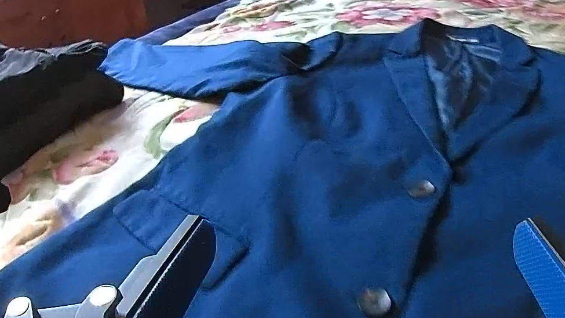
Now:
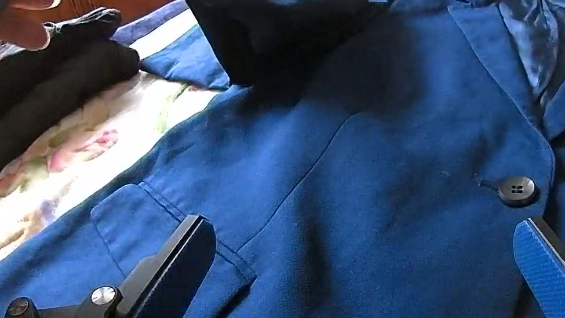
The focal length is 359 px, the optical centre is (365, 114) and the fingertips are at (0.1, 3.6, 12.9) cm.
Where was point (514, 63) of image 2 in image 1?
[430, 105]
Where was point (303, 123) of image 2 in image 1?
[277, 144]
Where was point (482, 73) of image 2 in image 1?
[404, 114]
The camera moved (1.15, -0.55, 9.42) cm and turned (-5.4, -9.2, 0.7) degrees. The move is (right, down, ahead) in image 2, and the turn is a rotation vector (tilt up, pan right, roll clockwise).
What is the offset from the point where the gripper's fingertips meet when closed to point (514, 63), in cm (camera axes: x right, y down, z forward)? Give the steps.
Match in image 1: (430, 105)
Lens distortion: too large to triangulate
Depth by eye ≈ 26.2 cm
Right of the camera ≈ 11.7 cm
Down from the camera ≈ -4.0 cm
Offset = (right, down, depth) − fingertips = (11.7, -4.0, 26.2) − (0.1, 3.6, 12.9) = (11.6, -7.6, 13.3) cm
Between the fingers? no
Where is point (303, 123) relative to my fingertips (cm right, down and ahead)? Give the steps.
Match in image 1: (277, 144)
Lens distortion: too large to triangulate
Depth by eye ≈ 22.4 cm
Right of the camera = (x − centre x) × depth / focal length = (303 − 365) × 22.4 / 359 = -3.9 cm
Down from the camera = (y − centre y) × depth / focal length = (123 − 114) × 22.4 / 359 = 0.6 cm
Offset = (right, down, depth) − fingertips = (-3.9, 0.6, 22.4) − (0.1, 3.6, 12.9) = (-4.0, -3.0, 9.5) cm
Between the fingers? no
